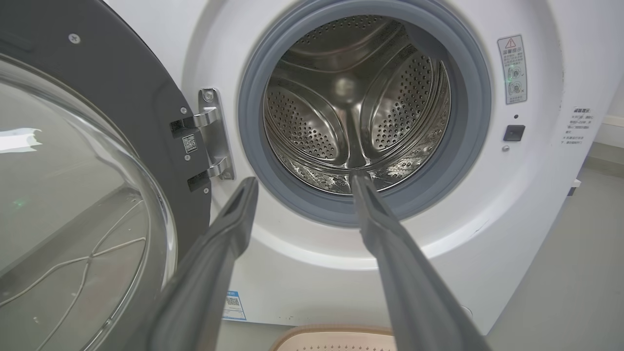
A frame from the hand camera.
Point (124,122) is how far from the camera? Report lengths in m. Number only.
0.229
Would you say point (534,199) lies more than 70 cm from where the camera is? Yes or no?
no
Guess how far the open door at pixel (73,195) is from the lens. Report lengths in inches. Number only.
7.9
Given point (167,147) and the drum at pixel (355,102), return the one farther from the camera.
drum at pixel (355,102)
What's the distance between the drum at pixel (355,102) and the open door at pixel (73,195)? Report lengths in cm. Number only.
62.5
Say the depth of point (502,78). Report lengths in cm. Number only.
28.6
